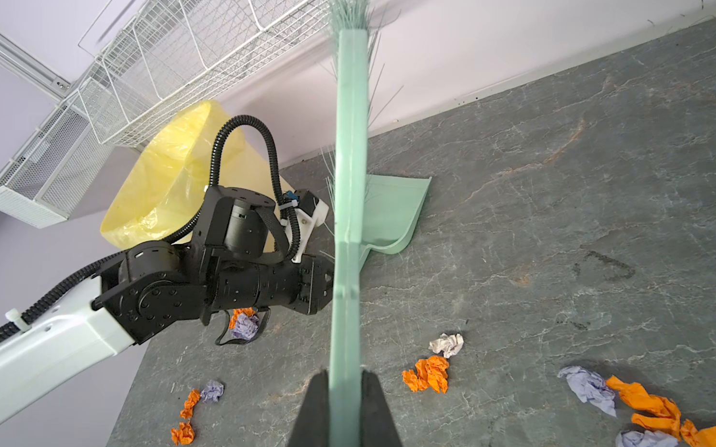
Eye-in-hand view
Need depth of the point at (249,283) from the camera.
35.8 centimetres
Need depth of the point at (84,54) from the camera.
62.0 centimetres
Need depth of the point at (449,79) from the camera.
57.0 centimetres
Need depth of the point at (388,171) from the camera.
58.6 centimetres
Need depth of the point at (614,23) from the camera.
46.7 centimetres
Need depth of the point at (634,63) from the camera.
43.5 centimetres
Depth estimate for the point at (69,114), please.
69.7 centimetres
